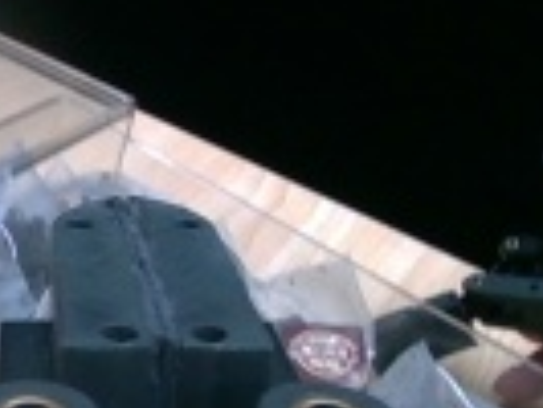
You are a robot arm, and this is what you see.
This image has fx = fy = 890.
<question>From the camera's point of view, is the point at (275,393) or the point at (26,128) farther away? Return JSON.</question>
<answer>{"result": "point at (26,128)"}</answer>
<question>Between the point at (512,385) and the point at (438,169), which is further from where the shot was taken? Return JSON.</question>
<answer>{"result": "point at (438,169)"}</answer>
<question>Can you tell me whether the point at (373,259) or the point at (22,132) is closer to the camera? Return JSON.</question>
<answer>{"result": "point at (22,132)"}</answer>
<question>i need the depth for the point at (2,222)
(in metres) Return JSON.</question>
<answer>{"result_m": 0.200}</answer>
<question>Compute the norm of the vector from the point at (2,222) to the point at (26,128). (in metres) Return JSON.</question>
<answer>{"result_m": 0.049}</answer>
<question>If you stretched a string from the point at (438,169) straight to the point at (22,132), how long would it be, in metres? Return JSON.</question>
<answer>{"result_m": 0.839}</answer>
